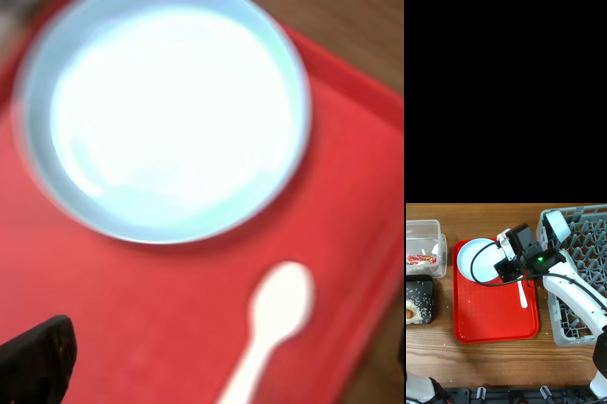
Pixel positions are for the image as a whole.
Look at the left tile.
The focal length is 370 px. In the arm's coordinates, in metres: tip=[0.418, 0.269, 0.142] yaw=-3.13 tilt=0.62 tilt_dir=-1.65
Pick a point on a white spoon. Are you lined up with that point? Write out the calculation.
White spoon: at (269, 320)
Spot straight below the gripper: (224, 296)
Error right in the picture ≈ 0.029 m
Error up in the picture ≈ -0.014 m
Picture right, in the arm's axes = (cos(yaw), sin(yaw)) = (cos(-3.13), sin(-3.13)) = (-1.000, -0.012)
Picture up, in the arm's axes = (-sin(yaw), cos(yaw)) = (0.012, -1.000)
Move = error right × picture right + error up × picture up = 0.029 × (-1.000, -0.012) + (-0.014) × (0.012, -1.000) = (-0.029, 0.014) m
Target = tip + move = (0.418, 0.269) + (-0.029, 0.014) = (0.389, 0.283) m
Distance to move = √((-0.029)² + 0.014²) = 0.032 m
Lined up (within 0.02 m)? 0.032 ≥ 0.02, so no
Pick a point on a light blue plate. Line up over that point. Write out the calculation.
Light blue plate: at (164, 117)
Spot straight below the gripper: (224, 296)
Error right in the picture ≈ -0.044 m
Error up in the picture ≈ 0.121 m
Picture right, in the arm's axes = (cos(yaw), sin(yaw)) = (cos(-3.13), sin(-3.13)) = (-1.000, -0.012)
Picture up, in the arm's axes = (-sin(yaw), cos(yaw)) = (0.012, -1.000)
Move = error right × picture right + error up × picture up = -0.044 × (-1.000, -0.012) + 0.121 × (0.012, -1.000) = (0.045, -0.120) m
Target = tip + move = (0.418, 0.269) + (0.045, -0.120) = (0.463, 0.149) m
Distance to move = √(0.045² + (-0.120)²) = 0.128 m
Lined up already (within 0.02 m)? 0.128 ≥ 0.02, so no
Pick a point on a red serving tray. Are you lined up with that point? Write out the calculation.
Red serving tray: at (51, 293)
Spot straight below the gripper: (224, 296)
Error right in the picture ≈ -0.111 m
Error up in the picture ≈ 0.001 m
Picture right, in the arm's axes = (cos(yaw), sin(yaw)) = (cos(-3.13), sin(-3.13)) = (-1.000, -0.012)
Picture up, in the arm's axes = (-sin(yaw), cos(yaw)) = (0.012, -1.000)
Move = error right × picture right + error up × picture up = -0.111 × (-1.000, -0.012) + 0.001 × (0.012, -1.000) = (0.111, 0.000) m
Target = tip + move = (0.418, 0.269) + (0.111, 0.000) = (0.529, 0.269) m
Distance to move = √(0.111² + 0.000²) = 0.111 m
Lined up (within 0.02 m)? 0.111 ≥ 0.02, so no
